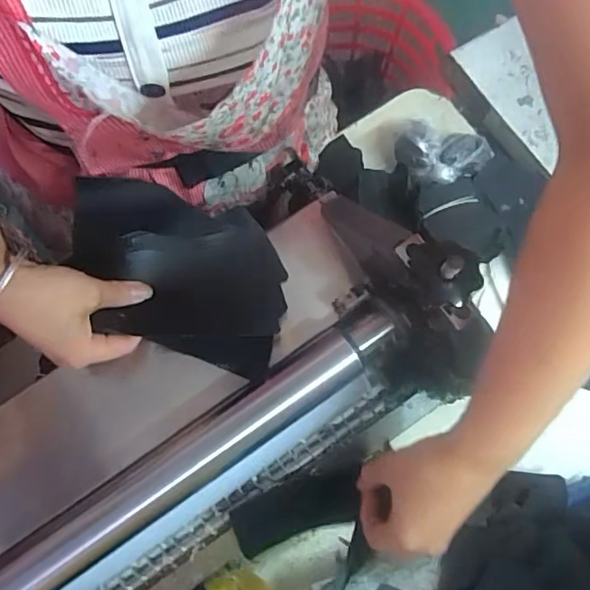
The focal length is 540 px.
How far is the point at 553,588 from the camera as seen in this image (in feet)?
1.67

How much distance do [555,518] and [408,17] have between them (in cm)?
110.7

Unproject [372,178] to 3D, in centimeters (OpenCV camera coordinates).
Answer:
(9.2, -13.8, 64.6)

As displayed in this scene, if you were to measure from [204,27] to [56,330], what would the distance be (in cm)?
22.7

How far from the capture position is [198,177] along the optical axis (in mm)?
480

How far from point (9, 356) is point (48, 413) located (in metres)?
0.09

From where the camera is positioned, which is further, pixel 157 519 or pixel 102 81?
pixel 157 519

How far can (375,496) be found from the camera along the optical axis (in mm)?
415

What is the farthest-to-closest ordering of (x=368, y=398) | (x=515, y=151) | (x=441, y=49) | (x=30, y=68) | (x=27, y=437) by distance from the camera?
1. (x=441, y=49)
2. (x=515, y=151)
3. (x=27, y=437)
4. (x=368, y=398)
5. (x=30, y=68)

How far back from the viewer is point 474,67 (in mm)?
694

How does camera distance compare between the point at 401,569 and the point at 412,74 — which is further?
the point at 412,74

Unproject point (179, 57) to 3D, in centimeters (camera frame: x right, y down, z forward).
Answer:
(-5.8, -12.0, 27.4)

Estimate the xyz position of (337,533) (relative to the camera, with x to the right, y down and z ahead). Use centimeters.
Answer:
(4.6, 25.5, 58.2)

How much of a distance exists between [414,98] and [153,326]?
0.49 metres

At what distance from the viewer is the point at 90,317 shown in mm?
396

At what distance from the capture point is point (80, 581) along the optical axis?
41.7 cm

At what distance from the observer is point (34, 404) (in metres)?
0.59

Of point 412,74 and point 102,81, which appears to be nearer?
point 102,81

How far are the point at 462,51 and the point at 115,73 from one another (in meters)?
0.57

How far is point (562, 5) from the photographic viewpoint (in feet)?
0.84

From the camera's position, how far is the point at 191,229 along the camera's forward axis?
45.2cm

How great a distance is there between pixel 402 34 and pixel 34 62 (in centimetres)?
118.5

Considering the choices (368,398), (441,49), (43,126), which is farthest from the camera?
(441,49)
